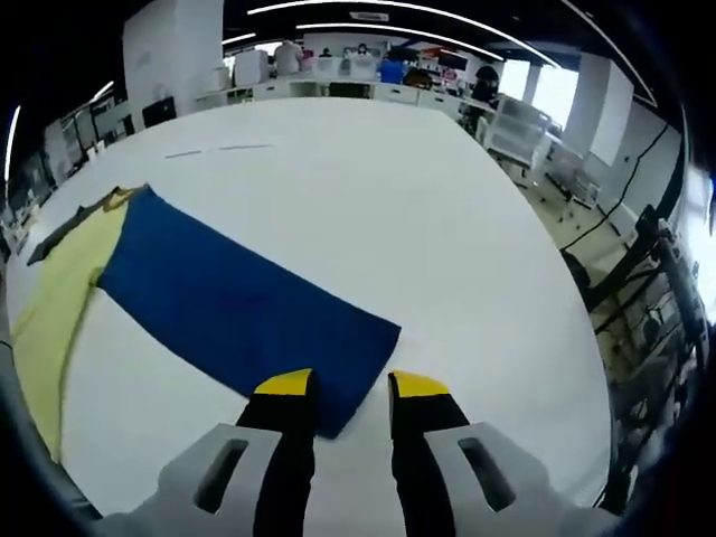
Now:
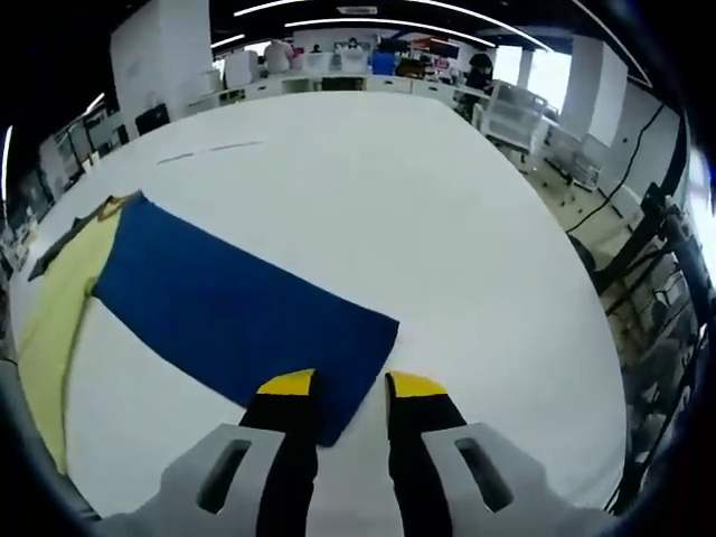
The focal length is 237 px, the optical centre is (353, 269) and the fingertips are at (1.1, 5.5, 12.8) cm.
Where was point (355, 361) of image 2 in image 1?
[354, 363]
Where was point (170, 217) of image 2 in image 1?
[177, 212]
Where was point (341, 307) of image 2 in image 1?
[346, 309]
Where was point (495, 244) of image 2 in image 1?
[489, 258]
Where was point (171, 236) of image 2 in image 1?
[178, 231]
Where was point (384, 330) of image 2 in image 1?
[385, 335]
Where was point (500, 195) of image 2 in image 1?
[497, 211]
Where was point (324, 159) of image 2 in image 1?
[331, 167]
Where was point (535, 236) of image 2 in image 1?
[528, 252]
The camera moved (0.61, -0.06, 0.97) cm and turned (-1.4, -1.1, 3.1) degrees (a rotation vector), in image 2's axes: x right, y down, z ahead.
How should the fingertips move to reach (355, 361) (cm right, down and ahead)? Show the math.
In image 1: (354, 363)
Lens distortion: too large to triangulate
Estimated depth: about 12.2 cm
Right of the camera: about 0.1 cm
Down from the camera: about 5.0 cm
From the fingertips = (right, down, depth) - fingertips = (0.1, 5.0, 12.2) - (1.1, 5.5, 12.8) = (-1.0, -0.5, -0.6) cm
Between the fingers? yes
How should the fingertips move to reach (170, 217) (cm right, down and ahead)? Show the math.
In image 1: (177, 212)
Lens distortion: too large to triangulate
Estimated depth: about 21.2 cm
Right of the camera: about -21.5 cm
Down from the camera: about -6.1 cm
From the fingertips = (right, down, depth) - fingertips = (-21.5, -6.1, 21.2) - (1.1, 5.5, 12.8) = (-22.6, -11.6, 8.4) cm
Between the fingers? no
